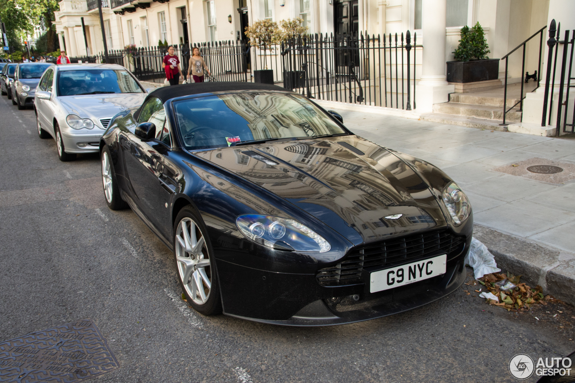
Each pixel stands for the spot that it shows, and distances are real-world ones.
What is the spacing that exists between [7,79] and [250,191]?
848 inches

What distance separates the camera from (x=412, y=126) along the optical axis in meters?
9.39

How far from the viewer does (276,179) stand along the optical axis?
326 cm

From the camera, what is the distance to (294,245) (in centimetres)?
270

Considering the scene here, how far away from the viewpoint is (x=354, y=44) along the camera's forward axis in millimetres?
12938

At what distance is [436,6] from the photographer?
9555 millimetres

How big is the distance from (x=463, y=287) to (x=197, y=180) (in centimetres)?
218

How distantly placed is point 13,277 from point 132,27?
3210cm

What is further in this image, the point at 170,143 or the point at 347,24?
the point at 347,24

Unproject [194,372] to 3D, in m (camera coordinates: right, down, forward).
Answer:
(-0.54, 1.04, 2.72)

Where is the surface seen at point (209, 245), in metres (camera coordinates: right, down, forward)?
(-0.49, 0.34, 3.01)

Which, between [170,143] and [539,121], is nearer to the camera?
[170,143]

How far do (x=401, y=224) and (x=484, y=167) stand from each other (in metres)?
4.04

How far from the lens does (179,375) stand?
2.71 meters

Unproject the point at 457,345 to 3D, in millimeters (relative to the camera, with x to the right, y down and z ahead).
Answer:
(1047, 952, 2920)

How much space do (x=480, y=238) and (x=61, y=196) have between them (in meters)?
5.22

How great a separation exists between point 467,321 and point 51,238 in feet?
13.1

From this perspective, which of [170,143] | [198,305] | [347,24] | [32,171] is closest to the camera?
[198,305]

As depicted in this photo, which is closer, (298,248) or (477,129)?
(298,248)

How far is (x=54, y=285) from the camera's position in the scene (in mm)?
3844

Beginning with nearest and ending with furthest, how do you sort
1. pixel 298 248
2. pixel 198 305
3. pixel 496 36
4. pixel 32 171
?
1. pixel 298 248
2. pixel 198 305
3. pixel 32 171
4. pixel 496 36

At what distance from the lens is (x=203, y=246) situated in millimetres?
3209

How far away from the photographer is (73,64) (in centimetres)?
984
